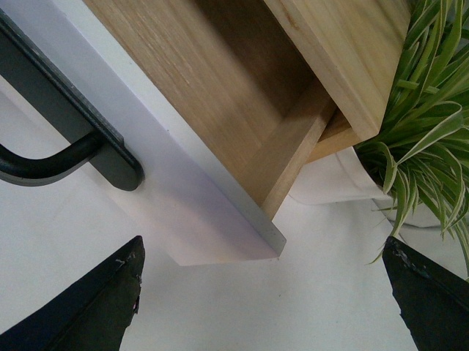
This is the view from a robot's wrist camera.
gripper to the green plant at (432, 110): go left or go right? Right.
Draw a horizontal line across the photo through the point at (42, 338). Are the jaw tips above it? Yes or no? Yes.
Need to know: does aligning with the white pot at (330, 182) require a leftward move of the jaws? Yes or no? No.
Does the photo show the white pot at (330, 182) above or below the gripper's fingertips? Above.
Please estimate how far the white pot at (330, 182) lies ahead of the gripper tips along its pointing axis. 0.234 m.
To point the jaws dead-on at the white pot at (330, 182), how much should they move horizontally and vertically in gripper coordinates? 0.109 m to the right; 0.114 m down.
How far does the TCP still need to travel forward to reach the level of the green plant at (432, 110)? 0.197 m.
